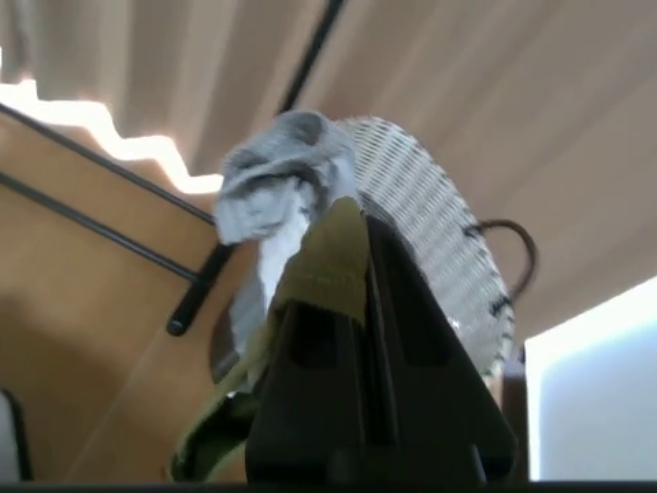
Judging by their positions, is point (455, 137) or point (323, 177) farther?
point (455, 137)

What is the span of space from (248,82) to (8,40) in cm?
51.1

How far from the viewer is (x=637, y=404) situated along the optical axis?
817 mm

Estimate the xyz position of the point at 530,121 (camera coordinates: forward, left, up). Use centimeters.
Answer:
(81.7, -37.0, 23.0)

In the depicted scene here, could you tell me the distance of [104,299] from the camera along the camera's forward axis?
78.7 cm

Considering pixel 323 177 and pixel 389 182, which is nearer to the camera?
pixel 323 177

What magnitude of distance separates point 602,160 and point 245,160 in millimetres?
716

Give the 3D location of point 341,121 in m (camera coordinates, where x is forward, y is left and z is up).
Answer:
(0.793, -0.023, 0.223)

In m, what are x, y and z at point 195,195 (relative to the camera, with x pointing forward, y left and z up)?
(0.979, 0.296, 0.114)

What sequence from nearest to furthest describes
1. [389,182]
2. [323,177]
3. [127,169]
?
[323,177] → [389,182] → [127,169]

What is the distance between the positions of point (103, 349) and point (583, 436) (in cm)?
92.4

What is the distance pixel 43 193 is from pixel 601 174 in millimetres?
1093

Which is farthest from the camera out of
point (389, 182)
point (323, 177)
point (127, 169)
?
point (127, 169)

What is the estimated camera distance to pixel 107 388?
72.0 centimetres

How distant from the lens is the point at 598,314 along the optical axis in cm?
98.4

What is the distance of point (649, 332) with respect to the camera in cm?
86.3

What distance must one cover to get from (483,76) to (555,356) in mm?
674

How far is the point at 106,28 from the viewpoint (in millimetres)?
832

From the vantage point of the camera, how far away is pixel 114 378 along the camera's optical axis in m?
0.731

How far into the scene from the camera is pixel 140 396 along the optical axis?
73.5cm

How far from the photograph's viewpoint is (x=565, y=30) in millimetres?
691

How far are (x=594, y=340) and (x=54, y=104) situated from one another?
1.281 m

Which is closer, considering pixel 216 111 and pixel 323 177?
pixel 323 177
